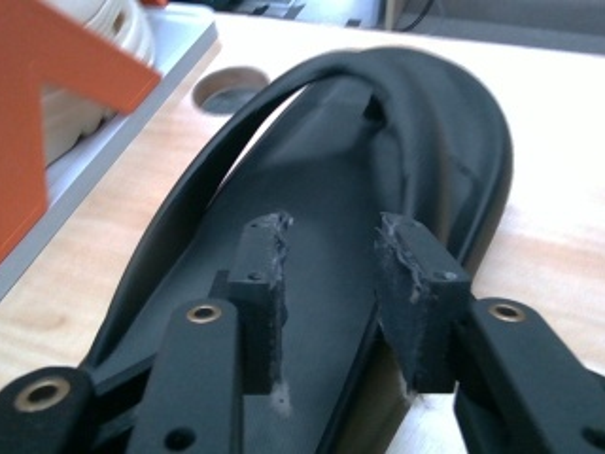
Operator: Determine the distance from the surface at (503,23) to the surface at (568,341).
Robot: My estimate is 1.666 meters.
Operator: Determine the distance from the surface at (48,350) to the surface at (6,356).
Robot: My estimate is 0.018 meters.
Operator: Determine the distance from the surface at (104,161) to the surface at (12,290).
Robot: My estimate is 0.079 meters.
